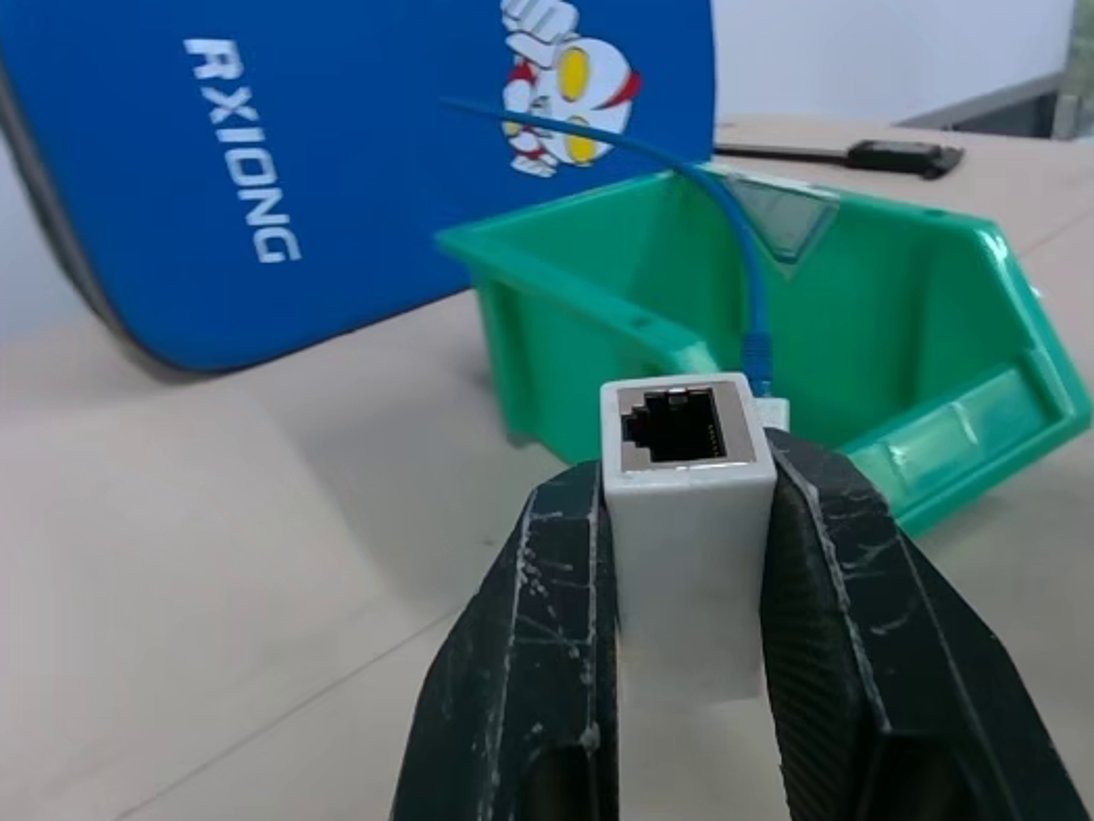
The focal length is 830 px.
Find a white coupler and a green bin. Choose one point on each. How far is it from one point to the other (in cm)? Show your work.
White coupler: at (686, 534), depth ≈ 8.5 cm
Green bin: at (961, 424), depth ≈ 20.5 cm
Offset across the image ≈ 8.1 cm
Depth offset = 20.5 − 8.5 = 12.0 cm
Total distance = √(offset across the image² + depth offset²) = √(8.1² + 12.0²) = 14.5 cm
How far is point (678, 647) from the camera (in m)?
0.10
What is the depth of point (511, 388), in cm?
27.7
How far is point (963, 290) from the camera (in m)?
0.23
